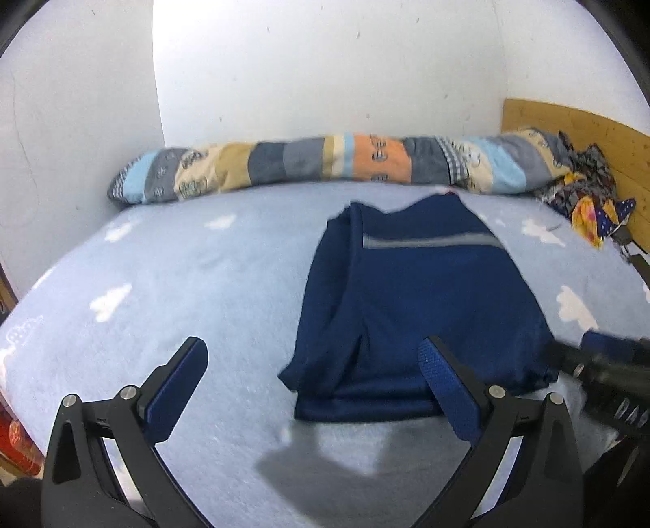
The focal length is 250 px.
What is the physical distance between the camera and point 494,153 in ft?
1.97

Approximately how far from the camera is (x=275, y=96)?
3.234 ft

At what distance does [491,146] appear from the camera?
2.091 ft

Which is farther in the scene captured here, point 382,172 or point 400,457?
point 382,172

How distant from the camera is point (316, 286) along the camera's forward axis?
241mm

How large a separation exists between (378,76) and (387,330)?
3.976ft

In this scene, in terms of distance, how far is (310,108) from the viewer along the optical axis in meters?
1.02

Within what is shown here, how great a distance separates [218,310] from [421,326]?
22.0cm

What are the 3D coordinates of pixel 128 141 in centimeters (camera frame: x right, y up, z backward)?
(-82.4, 56.1, -79.5)

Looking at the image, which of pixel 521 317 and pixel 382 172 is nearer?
pixel 521 317

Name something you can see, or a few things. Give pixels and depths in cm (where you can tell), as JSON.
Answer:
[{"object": "long patchwork bolster", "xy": [325, 165], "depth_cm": 66.7}, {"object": "navy blue garment", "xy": [410, 301], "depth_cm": 21.2}, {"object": "wooden headboard", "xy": [589, 134]}]

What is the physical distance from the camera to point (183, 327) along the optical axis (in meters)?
0.26

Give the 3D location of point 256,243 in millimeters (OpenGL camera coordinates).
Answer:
(-96, 39, -418)

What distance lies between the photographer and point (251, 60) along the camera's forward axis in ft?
2.85

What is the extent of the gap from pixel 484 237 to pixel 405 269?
13.6 cm

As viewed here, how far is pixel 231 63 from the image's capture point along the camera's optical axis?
0.87 metres

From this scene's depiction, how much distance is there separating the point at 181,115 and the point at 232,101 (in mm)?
298

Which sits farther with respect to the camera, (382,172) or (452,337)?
(382,172)
